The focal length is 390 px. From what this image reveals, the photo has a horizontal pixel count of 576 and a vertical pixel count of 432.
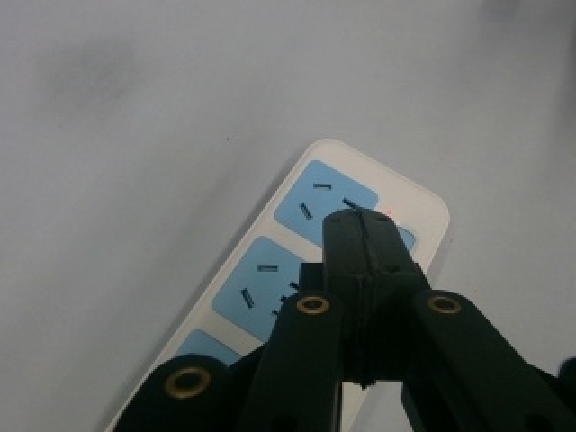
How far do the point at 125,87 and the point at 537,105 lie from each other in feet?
0.773

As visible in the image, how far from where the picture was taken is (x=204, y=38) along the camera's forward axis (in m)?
0.232

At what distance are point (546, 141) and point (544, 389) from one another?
20.9 cm

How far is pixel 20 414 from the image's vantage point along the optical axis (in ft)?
0.515

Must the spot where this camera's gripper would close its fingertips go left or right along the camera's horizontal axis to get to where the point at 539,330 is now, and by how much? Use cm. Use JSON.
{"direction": "right", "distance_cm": 9.6}

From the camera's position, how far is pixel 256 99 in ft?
0.708

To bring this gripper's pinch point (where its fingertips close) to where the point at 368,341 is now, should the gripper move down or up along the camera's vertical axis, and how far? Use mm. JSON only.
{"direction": "down", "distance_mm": 18}

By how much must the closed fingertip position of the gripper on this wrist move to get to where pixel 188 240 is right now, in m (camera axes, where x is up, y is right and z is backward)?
(-0.005, -0.065, -0.073)

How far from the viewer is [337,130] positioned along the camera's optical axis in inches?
8.23

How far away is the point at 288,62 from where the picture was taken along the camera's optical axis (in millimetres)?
226

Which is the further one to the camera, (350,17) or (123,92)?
(350,17)

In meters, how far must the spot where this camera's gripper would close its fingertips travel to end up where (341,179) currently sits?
0.059

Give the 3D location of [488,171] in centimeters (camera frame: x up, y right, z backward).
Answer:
(2.4, 10.8, -20.1)

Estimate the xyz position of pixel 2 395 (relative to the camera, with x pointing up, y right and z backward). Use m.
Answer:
(-0.070, -0.111, -0.160)

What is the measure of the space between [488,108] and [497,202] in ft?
0.197

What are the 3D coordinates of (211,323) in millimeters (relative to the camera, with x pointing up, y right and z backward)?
(-39, -27, -143)

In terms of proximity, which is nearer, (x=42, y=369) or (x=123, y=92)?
(x=42, y=369)

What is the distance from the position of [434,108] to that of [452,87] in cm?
2.1

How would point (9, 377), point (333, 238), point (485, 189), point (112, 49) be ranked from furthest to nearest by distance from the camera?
point (112, 49) → point (485, 189) → point (9, 377) → point (333, 238)

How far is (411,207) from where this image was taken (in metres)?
0.161

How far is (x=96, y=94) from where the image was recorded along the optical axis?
0.215 metres

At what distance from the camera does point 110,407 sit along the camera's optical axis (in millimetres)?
158

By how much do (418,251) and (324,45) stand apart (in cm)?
14.3

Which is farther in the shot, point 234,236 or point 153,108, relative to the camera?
point 153,108

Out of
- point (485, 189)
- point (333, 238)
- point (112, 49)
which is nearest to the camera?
point (333, 238)

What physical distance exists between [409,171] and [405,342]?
0.143 meters

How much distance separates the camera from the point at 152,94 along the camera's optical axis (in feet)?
0.708
